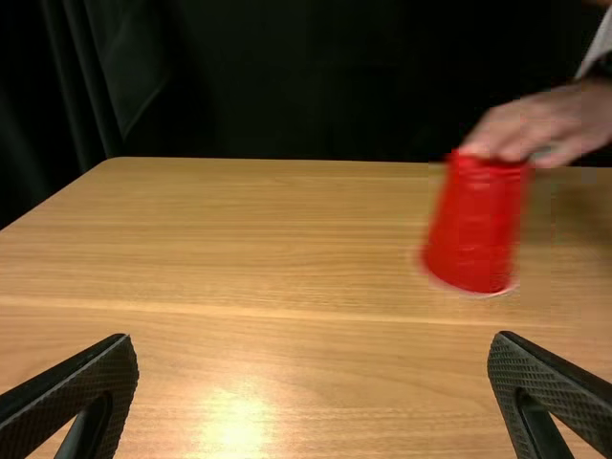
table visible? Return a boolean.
True

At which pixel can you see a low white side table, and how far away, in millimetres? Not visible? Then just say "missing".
missing

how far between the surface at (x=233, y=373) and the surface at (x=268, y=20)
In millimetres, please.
Approximately 523 mm

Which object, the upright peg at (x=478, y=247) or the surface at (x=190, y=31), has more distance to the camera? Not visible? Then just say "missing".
missing

